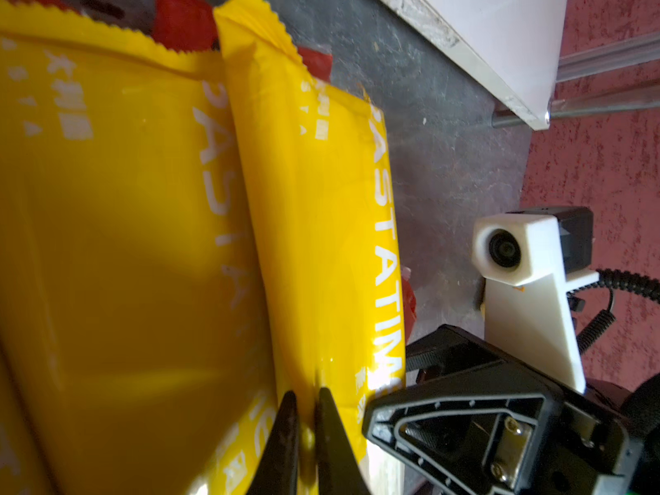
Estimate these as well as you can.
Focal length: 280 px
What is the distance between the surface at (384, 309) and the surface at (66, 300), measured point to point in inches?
4.1 inches
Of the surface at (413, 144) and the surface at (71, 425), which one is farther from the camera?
The surface at (413, 144)
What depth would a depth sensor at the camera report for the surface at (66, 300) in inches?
2.3 inches
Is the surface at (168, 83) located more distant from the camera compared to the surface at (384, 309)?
No
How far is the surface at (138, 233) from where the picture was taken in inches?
2.7 inches
